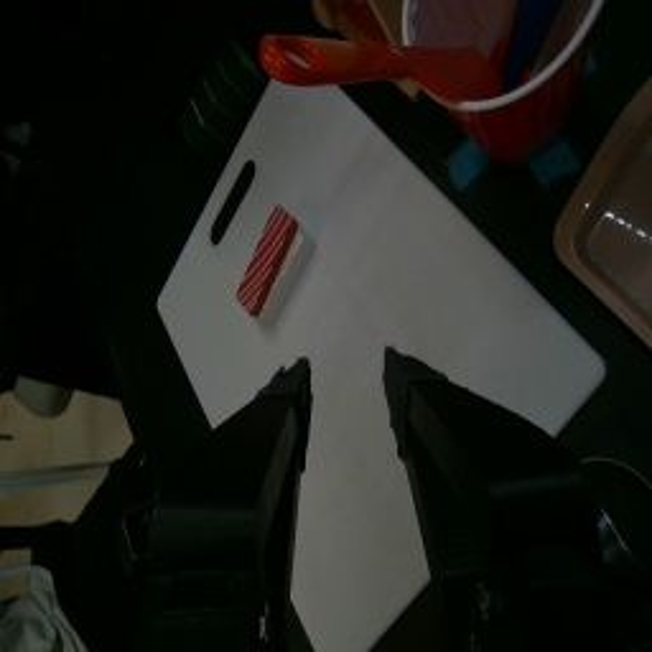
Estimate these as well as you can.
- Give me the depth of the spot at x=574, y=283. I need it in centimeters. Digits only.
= 25.5
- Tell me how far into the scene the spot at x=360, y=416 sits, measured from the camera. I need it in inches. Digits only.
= 12.9
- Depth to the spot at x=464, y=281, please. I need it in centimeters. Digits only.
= 29.4
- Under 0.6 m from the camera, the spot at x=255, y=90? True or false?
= true
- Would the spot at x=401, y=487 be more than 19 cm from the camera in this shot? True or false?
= true
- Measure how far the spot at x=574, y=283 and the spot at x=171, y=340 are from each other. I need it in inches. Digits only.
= 16.1
